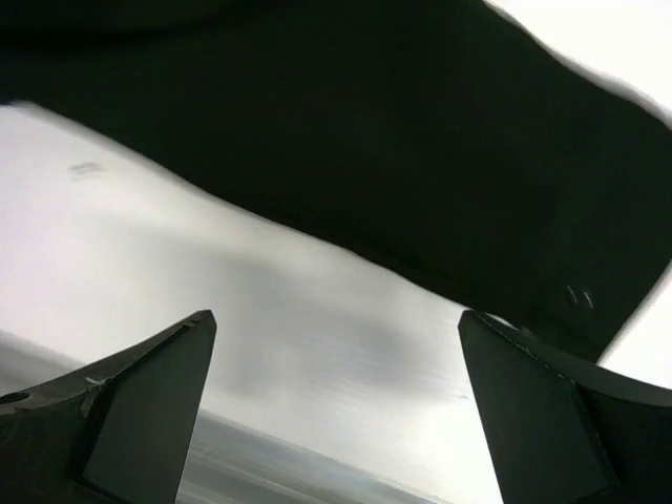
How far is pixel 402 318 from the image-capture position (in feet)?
0.708

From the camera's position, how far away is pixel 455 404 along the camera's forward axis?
0.721 ft

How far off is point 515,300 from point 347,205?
98 mm

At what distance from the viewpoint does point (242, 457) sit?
0.794 feet

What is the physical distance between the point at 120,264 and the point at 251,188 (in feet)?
0.297

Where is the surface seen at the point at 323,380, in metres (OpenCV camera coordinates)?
(-0.009, 0.069, 0.226)

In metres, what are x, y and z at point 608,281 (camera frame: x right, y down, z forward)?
(0.132, 0.013, 0.202)

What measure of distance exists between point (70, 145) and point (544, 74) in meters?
0.250

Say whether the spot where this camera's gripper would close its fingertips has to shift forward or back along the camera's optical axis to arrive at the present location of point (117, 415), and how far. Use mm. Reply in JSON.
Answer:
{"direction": "back", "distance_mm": 64}

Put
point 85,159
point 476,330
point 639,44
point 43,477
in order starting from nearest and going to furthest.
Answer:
point 43,477 < point 476,330 < point 639,44 < point 85,159

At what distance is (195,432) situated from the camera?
0.244m

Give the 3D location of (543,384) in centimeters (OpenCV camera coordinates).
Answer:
(4.4, 2.8, 8.9)

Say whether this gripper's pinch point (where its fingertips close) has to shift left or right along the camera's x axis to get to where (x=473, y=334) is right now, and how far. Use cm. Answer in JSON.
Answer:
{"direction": "right", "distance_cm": 4.5}

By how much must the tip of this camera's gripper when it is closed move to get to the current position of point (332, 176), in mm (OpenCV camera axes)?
(-2, -63, 61)

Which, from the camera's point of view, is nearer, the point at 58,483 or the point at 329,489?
the point at 58,483

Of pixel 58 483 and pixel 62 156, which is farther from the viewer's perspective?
pixel 62 156

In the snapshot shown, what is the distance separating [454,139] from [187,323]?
148 mm

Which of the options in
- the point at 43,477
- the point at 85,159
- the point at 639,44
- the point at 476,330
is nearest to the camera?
the point at 43,477

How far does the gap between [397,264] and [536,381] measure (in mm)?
123

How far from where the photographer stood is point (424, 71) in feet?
0.649

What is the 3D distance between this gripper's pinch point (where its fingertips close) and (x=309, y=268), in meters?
0.071

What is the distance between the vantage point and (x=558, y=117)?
0.195 m

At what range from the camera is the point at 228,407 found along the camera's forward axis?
0.236 metres

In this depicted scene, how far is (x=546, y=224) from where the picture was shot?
201 mm

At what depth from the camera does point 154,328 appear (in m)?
0.236

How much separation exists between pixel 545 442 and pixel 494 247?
12.9 cm

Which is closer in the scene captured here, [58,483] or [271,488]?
[58,483]
